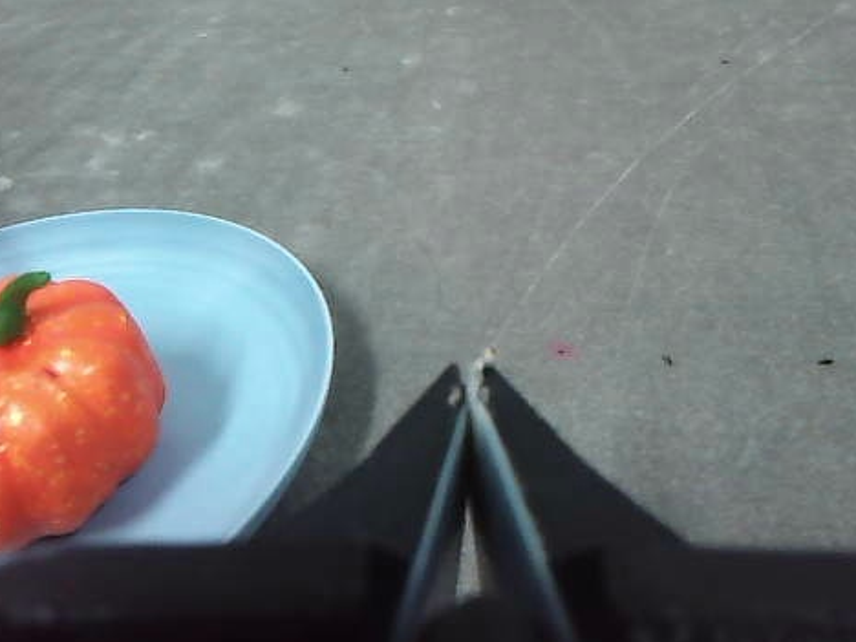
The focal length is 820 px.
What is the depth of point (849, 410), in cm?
26.6
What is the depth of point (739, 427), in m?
0.264
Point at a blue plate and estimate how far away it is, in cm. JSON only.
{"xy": [229, 311], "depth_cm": 31.5}
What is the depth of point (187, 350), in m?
0.303
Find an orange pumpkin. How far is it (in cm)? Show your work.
Position in the image: (6, 430)
Edges: (18, 278), (18, 545)
Size in the image = 545 - 278 = 267 px
Physical size ≈ 7.1 cm
Distance from the camera = focal length × physical size / size in the image = 820 × 7.1 / 267 = 21.8 cm
